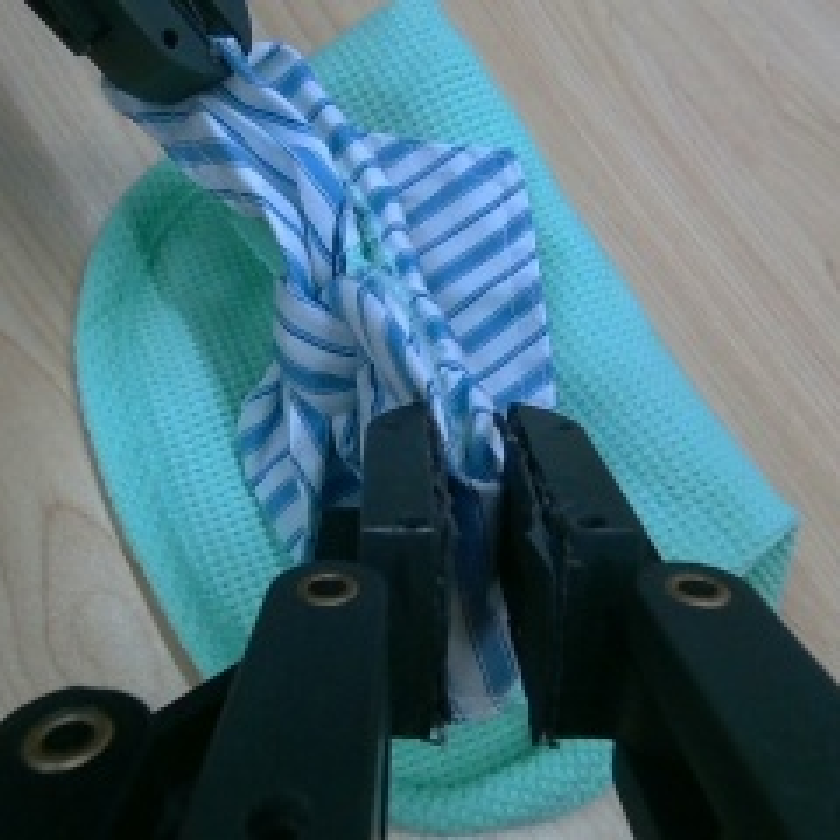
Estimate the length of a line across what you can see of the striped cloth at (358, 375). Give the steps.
Actual size ≈ 6.8 cm
Edge pixels: (240, 418), (543, 310)
Apparent size = √((543 - 240)² + (418 - 310)²) = 322 px
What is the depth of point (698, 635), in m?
0.062
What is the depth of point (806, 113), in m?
0.268
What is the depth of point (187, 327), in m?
0.177
